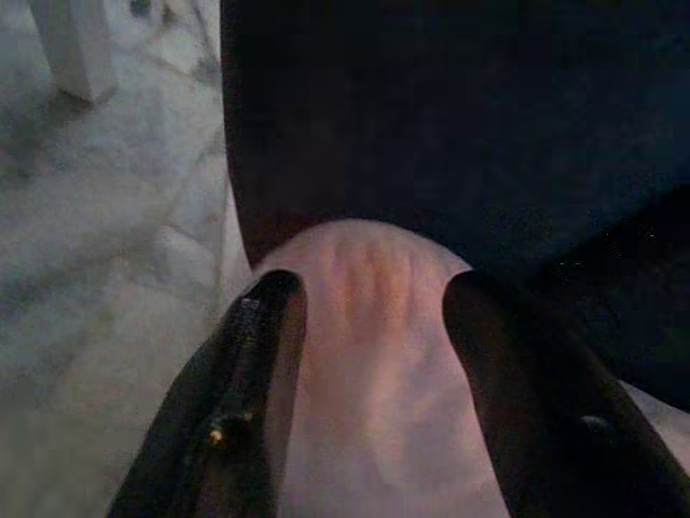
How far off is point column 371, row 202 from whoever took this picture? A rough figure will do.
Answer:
about 0.25 m
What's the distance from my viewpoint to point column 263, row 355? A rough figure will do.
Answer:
about 0.07 m
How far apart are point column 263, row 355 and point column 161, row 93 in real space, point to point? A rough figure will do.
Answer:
about 0.64 m
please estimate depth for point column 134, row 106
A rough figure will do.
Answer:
about 0.58 m
